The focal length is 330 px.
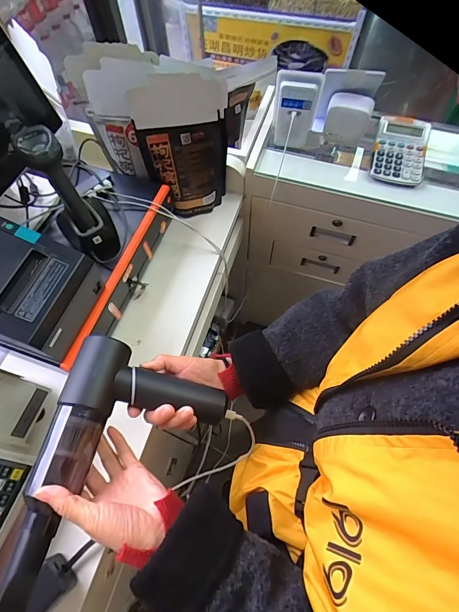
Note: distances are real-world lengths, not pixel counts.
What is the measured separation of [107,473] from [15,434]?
0.24m

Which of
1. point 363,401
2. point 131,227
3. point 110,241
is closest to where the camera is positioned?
point 363,401

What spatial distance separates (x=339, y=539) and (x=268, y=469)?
19.7 cm

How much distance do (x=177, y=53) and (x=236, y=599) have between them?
8.010 feet

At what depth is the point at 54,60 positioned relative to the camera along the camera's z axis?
38.37 inches

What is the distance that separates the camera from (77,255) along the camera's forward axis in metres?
0.48

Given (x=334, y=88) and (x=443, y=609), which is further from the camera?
(x=334, y=88)

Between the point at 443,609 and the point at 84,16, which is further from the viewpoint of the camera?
the point at 84,16

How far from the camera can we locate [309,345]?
0.43 meters

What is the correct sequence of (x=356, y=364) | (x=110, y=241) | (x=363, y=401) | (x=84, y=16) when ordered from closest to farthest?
(x=363, y=401) < (x=356, y=364) < (x=110, y=241) < (x=84, y=16)

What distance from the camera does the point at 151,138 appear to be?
0.60 meters

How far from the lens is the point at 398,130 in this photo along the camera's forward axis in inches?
27.02

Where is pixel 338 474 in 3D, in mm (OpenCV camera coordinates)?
(77, 120, 237)

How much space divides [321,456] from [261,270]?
2.824 feet

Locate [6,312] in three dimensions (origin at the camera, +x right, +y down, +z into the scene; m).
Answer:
(-0.288, 0.008, 0.431)

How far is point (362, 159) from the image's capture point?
1.02 m

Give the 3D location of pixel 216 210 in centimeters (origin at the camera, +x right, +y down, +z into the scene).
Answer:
(-3.0, -21.9, 76.1)

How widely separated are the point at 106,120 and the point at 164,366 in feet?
1.56

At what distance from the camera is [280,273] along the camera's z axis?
111.0 cm

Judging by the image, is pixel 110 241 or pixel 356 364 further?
pixel 110 241

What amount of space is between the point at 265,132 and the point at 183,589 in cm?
79.0

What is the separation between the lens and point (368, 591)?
0.19 meters

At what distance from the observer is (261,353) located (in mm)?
446
